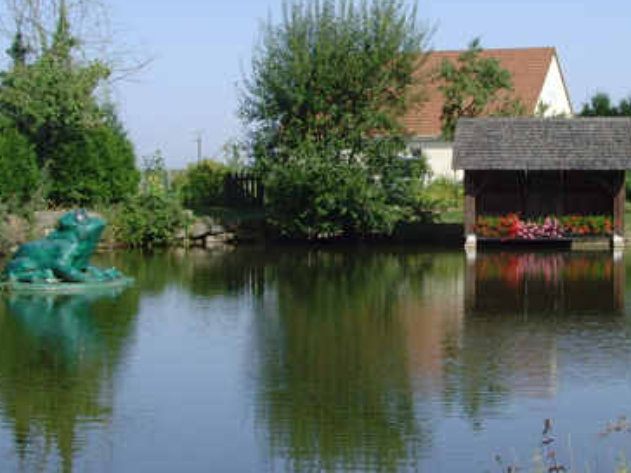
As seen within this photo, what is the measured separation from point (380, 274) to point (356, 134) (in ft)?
31.7

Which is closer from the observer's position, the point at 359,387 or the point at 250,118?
the point at 359,387

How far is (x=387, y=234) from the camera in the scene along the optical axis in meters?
34.7

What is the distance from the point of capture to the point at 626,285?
2211 centimetres

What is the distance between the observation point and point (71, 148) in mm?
36354

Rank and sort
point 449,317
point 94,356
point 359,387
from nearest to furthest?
point 359,387 → point 94,356 → point 449,317

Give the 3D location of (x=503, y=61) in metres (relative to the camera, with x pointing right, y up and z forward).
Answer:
(8.09, 7.54, 51.95)

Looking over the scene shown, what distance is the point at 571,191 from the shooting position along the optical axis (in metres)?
33.4

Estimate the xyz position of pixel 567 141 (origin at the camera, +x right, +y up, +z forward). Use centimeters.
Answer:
(664, 251, 3172)

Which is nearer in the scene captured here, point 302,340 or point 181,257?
point 302,340

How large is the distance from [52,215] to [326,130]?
7826 millimetres

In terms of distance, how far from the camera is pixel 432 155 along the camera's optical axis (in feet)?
152

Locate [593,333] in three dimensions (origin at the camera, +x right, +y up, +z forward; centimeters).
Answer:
(363, -127, 1575)

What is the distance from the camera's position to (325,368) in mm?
13542

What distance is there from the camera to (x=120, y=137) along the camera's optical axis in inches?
1494

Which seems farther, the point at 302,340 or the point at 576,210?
the point at 576,210

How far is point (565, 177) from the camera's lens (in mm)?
33318

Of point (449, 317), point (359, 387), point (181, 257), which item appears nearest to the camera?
point (359, 387)

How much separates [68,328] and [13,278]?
5.67 meters

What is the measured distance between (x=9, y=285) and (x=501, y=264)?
1119 cm

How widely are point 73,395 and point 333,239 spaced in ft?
77.5

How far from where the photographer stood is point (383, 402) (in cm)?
1143

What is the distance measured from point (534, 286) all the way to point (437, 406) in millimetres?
11567
